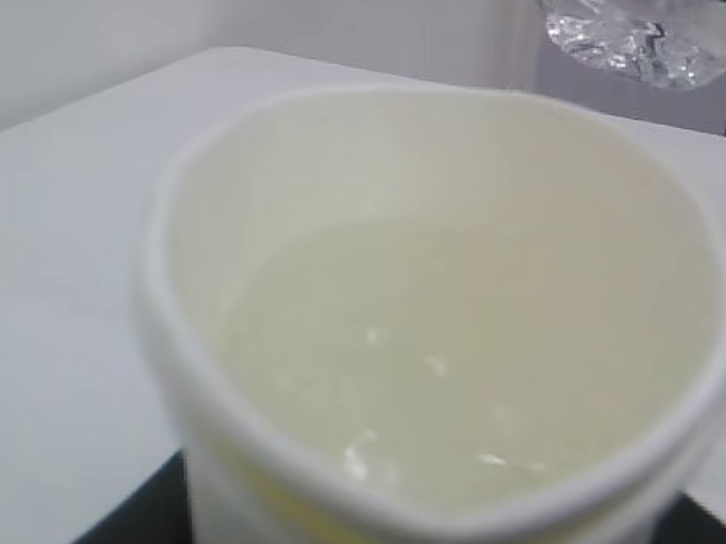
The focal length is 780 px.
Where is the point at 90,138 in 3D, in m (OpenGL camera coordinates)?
(-0.164, 0.080, -0.483)

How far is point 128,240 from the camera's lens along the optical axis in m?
0.38

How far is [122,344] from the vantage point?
311 mm

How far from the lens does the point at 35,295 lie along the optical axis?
338 millimetres

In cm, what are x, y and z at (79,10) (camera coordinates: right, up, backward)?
(-18.3, 16.9, -52.0)

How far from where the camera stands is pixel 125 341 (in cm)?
31.3

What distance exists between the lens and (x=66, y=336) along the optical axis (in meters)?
0.31

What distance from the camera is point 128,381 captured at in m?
0.29

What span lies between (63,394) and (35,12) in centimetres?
30.0

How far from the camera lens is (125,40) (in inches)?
22.32

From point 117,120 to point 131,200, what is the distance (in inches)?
4.56

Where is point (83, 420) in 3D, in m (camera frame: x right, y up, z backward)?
(-0.096, -0.051, -0.275)

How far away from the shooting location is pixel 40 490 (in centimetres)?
24.7

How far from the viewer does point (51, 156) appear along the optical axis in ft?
1.51
